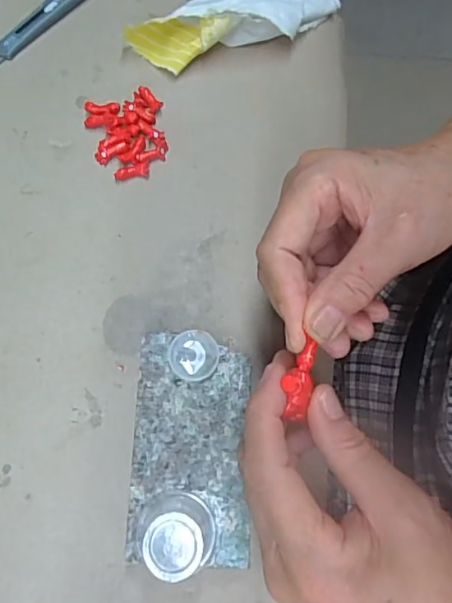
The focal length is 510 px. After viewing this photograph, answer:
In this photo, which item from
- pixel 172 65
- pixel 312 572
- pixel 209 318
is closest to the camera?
pixel 312 572

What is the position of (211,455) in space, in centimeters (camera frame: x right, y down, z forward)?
(-0.9, 7.7, 26.7)

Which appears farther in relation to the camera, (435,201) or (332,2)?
(332,2)

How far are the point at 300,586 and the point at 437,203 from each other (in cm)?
15.8

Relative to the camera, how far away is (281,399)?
0.210 m

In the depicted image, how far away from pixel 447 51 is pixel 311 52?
1.174 m

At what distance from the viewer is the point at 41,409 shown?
285mm

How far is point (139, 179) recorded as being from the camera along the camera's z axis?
324 millimetres

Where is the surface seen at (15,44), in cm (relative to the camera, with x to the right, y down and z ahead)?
(-14.9, -18.2, 34.1)

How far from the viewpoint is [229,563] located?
253 millimetres

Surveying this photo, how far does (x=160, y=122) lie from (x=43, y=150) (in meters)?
0.080

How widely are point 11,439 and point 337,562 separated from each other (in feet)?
0.596

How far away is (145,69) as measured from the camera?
34.3cm

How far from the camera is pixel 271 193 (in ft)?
1.085

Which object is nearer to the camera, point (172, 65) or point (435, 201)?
point (435, 201)

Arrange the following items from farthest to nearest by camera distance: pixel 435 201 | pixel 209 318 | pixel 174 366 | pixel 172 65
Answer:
1. pixel 172 65
2. pixel 209 318
3. pixel 174 366
4. pixel 435 201

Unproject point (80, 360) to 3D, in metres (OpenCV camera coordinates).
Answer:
(-0.084, 0.032, 0.293)

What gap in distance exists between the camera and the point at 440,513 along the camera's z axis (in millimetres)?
205

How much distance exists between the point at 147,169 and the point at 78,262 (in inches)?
2.89

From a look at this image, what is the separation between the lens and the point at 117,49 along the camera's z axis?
1.140 ft

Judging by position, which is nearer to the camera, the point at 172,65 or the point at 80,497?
the point at 80,497

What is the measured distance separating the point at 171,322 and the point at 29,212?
4.56 inches

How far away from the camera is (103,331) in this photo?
0.980 feet
